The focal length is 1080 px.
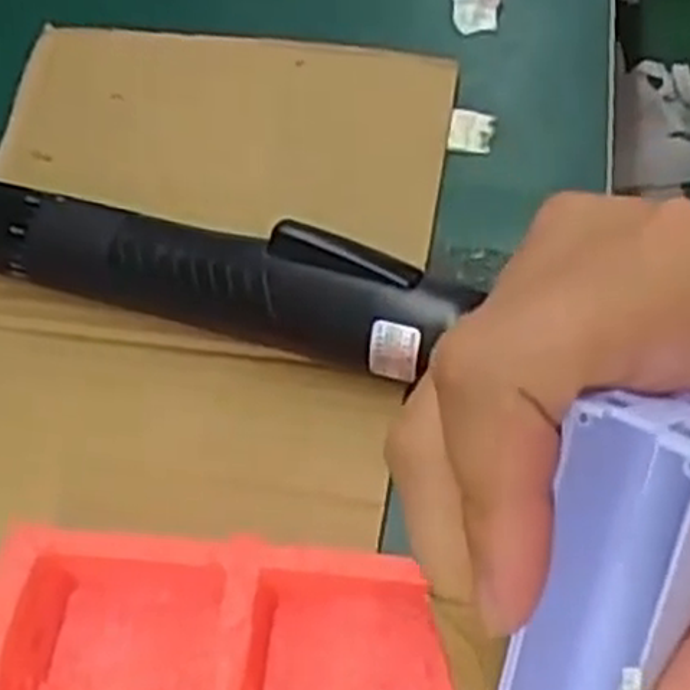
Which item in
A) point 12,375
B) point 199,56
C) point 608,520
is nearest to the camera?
point 608,520

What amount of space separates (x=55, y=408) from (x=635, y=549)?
0.855ft

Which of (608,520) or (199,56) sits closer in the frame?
(608,520)

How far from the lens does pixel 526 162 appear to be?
431 millimetres

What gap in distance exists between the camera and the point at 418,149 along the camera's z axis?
0.43 m

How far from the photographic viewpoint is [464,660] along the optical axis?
185 mm

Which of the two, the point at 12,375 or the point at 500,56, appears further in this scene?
the point at 500,56

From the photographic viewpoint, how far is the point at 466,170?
0.43 metres

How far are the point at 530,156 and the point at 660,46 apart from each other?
995 millimetres

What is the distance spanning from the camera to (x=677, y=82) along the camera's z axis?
1.32 m

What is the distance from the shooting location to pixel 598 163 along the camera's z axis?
0.43 m

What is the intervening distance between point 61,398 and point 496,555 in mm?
267

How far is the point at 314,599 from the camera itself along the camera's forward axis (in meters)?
0.34

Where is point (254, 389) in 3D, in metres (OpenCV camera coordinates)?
(-0.032, 0.016, 0.392)

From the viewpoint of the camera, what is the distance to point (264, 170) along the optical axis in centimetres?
43.3

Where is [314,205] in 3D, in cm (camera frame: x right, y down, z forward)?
(-1.1, -5.5, 43.1)

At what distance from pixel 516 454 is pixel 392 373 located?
0.676 ft

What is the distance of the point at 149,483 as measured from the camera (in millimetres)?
386

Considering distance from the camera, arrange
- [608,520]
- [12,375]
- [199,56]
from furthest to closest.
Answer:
[199,56] → [12,375] → [608,520]

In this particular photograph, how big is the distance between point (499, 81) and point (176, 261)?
15.9 cm

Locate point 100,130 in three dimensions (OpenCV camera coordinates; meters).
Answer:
(-0.097, -0.086, 0.449)
